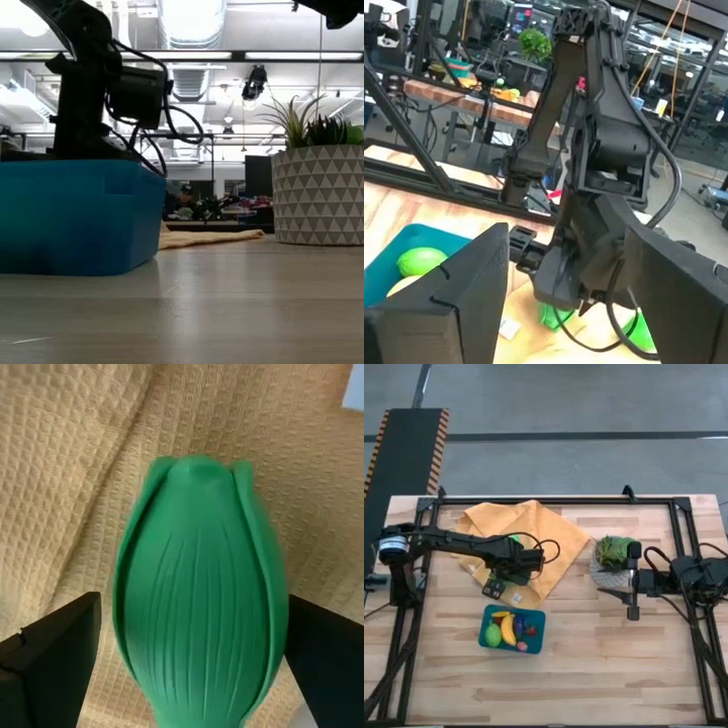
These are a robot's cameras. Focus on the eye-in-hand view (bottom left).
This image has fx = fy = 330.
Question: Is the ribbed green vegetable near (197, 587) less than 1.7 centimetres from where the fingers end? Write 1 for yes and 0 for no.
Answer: 0

